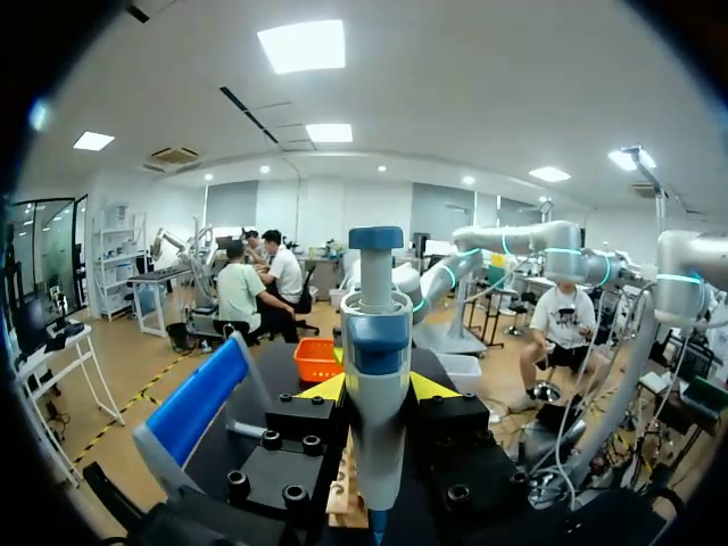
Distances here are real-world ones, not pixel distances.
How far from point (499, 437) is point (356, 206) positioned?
16.841 ft

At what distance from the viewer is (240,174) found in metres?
4.25

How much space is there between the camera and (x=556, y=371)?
6.642ft

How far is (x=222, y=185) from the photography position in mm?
4913

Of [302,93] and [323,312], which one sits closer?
[302,93]

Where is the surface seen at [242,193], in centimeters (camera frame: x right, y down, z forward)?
(-326.5, -224.6, 502.5)

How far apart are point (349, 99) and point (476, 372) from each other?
2831 millimetres

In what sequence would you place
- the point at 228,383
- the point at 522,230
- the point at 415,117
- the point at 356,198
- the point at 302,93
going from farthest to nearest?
1. the point at 356,198
2. the point at 415,117
3. the point at 302,93
4. the point at 522,230
5. the point at 228,383

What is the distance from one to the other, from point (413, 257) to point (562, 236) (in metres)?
5.14

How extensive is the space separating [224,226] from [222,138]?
3.24 metres

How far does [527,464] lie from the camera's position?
777 millimetres

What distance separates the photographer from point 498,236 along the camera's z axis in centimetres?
73.9

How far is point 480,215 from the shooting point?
5.62 metres

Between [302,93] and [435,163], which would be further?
[435,163]

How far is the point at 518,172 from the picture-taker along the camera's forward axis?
358.7cm

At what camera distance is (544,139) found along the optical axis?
6.787ft

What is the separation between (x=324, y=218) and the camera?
516.7cm

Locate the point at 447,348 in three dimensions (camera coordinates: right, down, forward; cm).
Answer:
(76.4, 67.3, 240.5)

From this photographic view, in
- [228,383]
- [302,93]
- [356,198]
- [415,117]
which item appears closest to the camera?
[228,383]

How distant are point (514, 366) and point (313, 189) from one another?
504.7cm

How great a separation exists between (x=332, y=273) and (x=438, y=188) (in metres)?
3.40

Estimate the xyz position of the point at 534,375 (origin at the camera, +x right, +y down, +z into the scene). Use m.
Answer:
(1.215, 0.698, 1.461)

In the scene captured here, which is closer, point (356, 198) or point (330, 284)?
point (330, 284)
